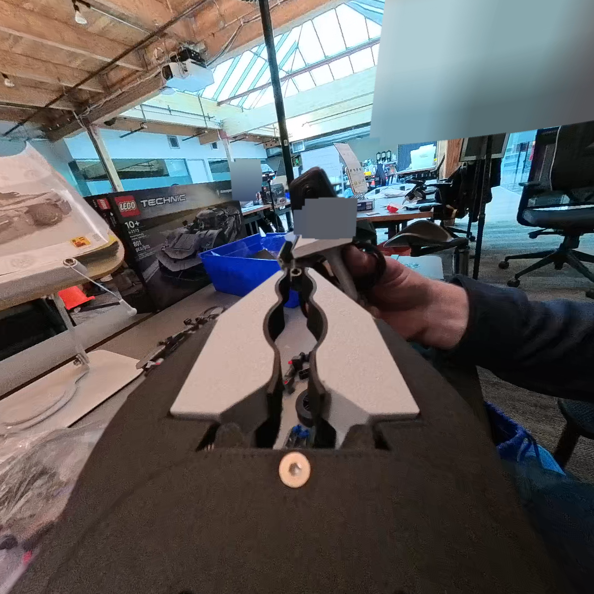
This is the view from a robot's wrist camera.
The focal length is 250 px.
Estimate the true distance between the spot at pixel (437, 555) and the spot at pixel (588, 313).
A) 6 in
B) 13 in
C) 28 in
B
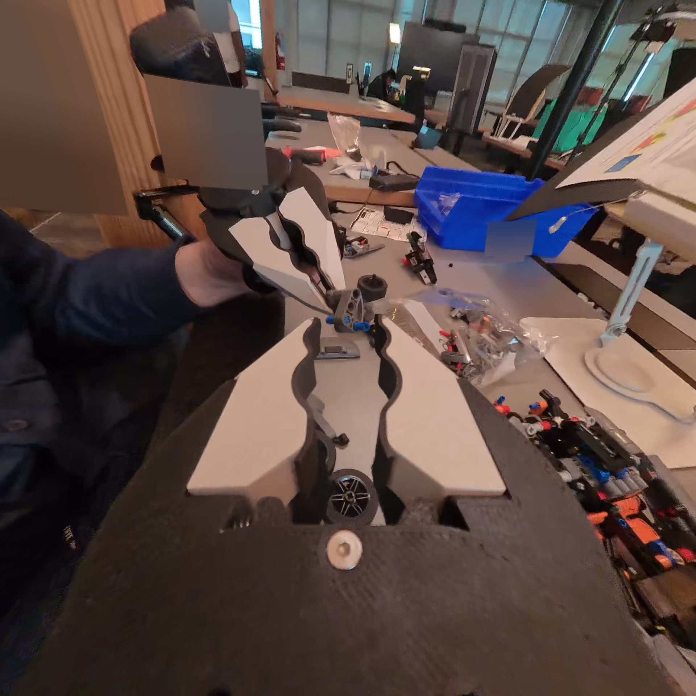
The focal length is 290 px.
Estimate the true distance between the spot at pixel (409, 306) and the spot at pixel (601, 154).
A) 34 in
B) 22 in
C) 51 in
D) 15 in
D
